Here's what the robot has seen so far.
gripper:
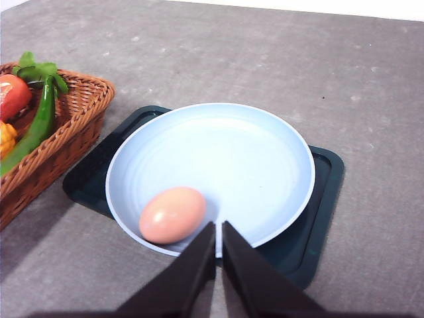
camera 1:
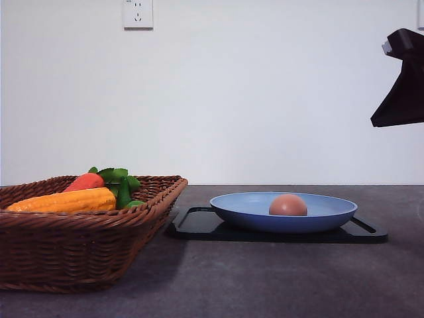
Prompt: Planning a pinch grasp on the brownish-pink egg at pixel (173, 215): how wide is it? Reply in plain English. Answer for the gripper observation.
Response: 6.0 centimeters or so.

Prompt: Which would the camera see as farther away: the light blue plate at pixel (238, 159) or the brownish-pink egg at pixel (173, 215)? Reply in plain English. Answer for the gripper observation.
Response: The light blue plate is further away.

